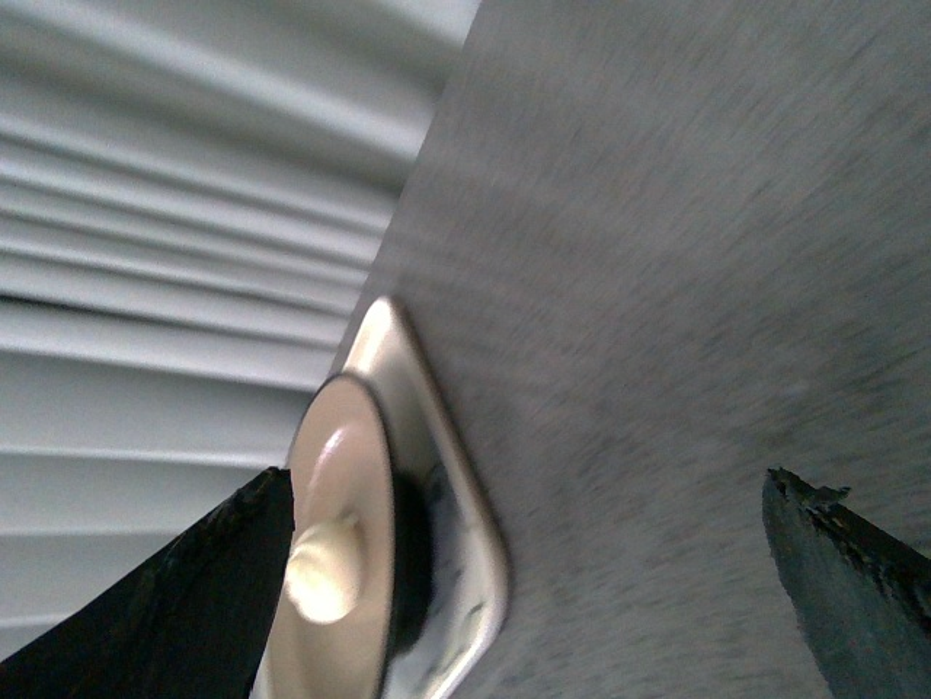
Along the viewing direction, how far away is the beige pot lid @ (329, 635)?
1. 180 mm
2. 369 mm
2
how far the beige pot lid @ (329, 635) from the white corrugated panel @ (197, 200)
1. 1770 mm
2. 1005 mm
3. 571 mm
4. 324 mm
4
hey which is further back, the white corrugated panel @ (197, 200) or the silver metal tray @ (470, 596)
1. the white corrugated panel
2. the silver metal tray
1
